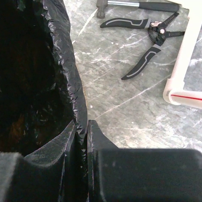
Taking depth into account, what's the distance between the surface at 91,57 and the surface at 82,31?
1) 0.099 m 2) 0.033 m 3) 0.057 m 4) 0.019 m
3
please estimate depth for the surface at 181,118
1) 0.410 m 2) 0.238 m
1
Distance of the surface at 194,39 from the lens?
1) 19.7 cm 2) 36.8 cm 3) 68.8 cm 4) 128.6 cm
2
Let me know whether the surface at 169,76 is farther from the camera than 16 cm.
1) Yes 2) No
1
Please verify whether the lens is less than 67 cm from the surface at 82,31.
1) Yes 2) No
1
